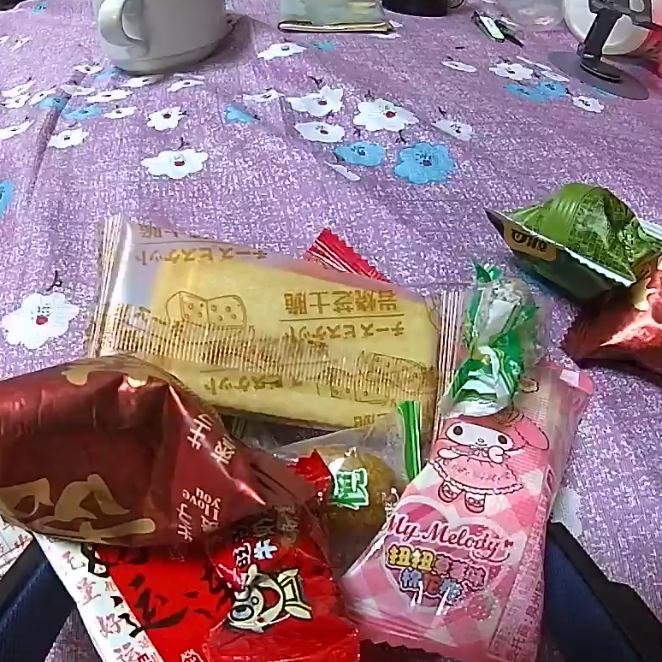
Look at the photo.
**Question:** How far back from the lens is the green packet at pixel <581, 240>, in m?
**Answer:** I'd say 0.136m.

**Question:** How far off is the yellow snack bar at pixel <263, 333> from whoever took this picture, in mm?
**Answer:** The yellow snack bar at pixel <263, 333> sits about 117mm away.

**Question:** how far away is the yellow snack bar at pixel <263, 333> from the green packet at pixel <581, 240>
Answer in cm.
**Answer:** About 9.7cm, straight-line.

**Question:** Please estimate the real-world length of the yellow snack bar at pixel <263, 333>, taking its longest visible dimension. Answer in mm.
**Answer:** It's about 81mm long.

